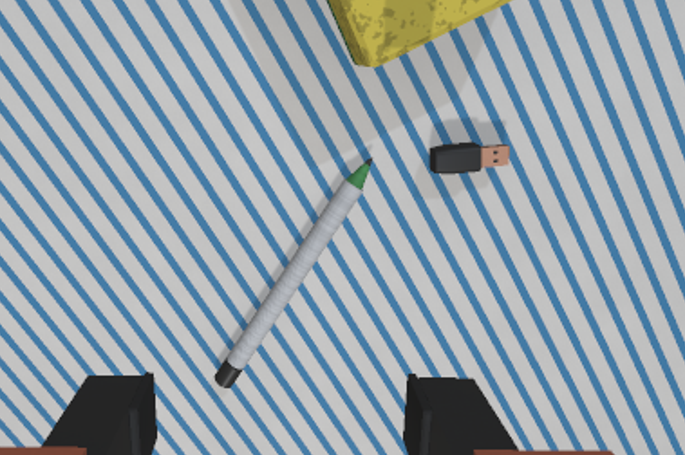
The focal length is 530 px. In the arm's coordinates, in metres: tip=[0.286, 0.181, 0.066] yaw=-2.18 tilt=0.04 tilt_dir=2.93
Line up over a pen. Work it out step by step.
Pen: at (293, 275)
Spot straight below the gripper: (277, 236)
Offset right in the picture ≈ 0.008 m
Offset up in the picture ≈ -0.014 m
Picture right, in the arm's axes = (cos(yaw), sin(yaw)) = (cos(-2.18), sin(-2.18)) = (-0.572, -0.820)
Picture up, in the arm's axes = (-sin(yaw), cos(yaw)) = (0.820, -0.572)
Move = offset right × picture right + offset up × picture up = 0.008 × (-0.572, -0.820) + (-0.014) × (0.820, -0.572) = (-0.016, 0.001) m
Target = tip + move = (0.286, 0.181) + (-0.016, 0.001) = (0.270, 0.182) m
Length of the move = √((-0.016)² + 0.001²) = 0.016 m
Already lined up (within 0.02 m)? 0.016 < 0.02, so yes
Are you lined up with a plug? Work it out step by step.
Plug: at (467, 157)
Spot straight below the gripper: (277, 236)
Offset right in the picture ≈ 0.076 m
Offset up in the picture ≈ 0.037 m
Picture right, in the arm's axes = (cos(yaw), sin(yaw)) = (cos(-2.18), sin(-2.18)) = (-0.572, -0.820)
Picture up, in the arm's axes = (-sin(yaw), cos(yaw)) = (0.820, -0.572)
Move = offset right × picture right + offset up × picture up = 0.076 × (-0.572, -0.820) + 0.037 × (0.820, -0.572) = (-0.013, -0.083) m
Target = tip + move = (0.286, 0.181) + (-0.013, -0.083) = (0.273, 0.098) m
Length of the move = √((-0.013)² + (-0.083)²) = 0.084 m
Lined up (within 0.02 m)? 0.084 ≥ 0.02, so no
